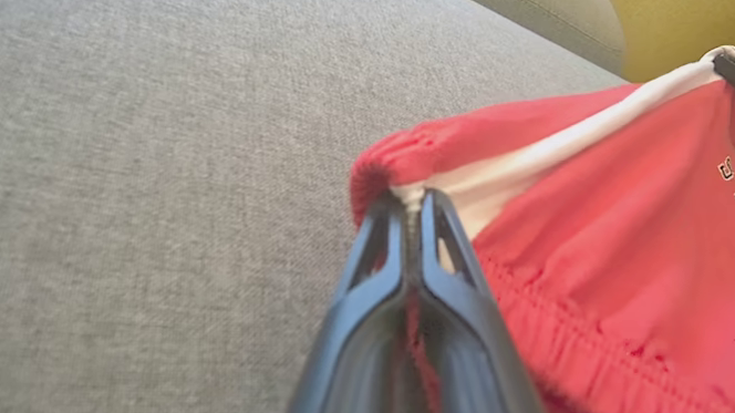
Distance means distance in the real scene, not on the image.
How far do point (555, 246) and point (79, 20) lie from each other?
0.137 metres

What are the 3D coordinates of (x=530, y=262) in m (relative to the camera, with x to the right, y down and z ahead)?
(0.039, 0.013, 0.130)

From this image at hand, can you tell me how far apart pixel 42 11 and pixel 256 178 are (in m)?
0.070

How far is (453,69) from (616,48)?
462 mm

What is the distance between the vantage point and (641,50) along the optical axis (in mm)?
623

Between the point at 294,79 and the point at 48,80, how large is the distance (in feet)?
0.226

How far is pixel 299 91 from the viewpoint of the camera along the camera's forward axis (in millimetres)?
170

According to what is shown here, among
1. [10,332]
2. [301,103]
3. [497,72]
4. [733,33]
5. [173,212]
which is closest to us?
[10,332]

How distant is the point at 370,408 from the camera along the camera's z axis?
0.217ft

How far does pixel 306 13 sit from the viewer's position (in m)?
0.199

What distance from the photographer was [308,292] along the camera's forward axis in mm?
134

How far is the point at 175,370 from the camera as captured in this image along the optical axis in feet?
0.365

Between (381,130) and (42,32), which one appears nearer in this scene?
(42,32)

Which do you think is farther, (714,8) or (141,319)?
(714,8)

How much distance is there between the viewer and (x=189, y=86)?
14.9cm

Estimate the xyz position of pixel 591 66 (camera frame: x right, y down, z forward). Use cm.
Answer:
(14.4, -8.9, 33.3)

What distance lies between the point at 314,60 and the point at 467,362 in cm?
13.7

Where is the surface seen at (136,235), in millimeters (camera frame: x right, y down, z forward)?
(-49, 6, 121)

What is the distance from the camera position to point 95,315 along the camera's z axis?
0.109 meters

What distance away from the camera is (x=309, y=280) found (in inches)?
5.35

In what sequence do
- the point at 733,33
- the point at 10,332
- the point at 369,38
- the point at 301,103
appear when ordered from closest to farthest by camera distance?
the point at 10,332
the point at 301,103
the point at 369,38
the point at 733,33

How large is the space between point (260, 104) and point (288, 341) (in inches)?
2.72
